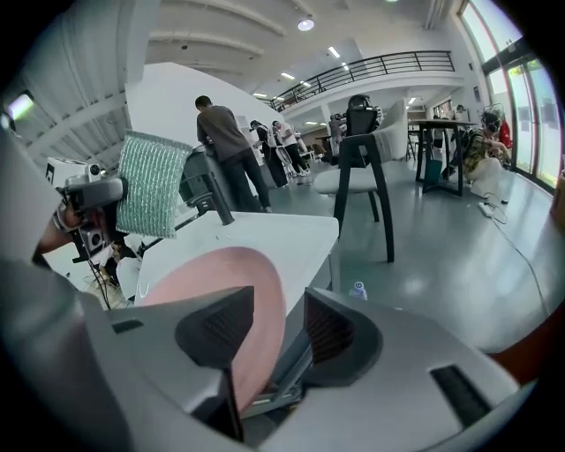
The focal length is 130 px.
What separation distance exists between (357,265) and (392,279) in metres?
0.20

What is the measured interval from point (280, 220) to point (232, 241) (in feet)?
0.43

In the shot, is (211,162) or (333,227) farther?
(211,162)

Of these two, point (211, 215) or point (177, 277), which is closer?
point (177, 277)

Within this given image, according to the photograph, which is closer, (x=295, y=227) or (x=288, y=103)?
(x=295, y=227)

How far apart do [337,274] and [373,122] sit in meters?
1.75

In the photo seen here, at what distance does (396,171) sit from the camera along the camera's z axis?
1.75m

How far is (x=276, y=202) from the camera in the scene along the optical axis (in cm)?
202.8

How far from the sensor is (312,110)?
435.5 centimetres

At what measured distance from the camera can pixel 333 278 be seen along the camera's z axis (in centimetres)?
25.6

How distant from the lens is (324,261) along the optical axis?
21.1 centimetres

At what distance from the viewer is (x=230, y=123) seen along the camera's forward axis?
3.641 feet

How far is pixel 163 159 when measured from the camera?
99 millimetres

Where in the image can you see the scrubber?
[154,185]

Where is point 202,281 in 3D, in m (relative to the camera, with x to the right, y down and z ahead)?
(-0.117, 0.087, 0.169)

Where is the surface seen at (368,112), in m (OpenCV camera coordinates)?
(0.897, -1.136, 0.993)

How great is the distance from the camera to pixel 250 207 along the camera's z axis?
1.44 meters

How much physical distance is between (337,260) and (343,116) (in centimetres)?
546.1

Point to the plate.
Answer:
(221,282)
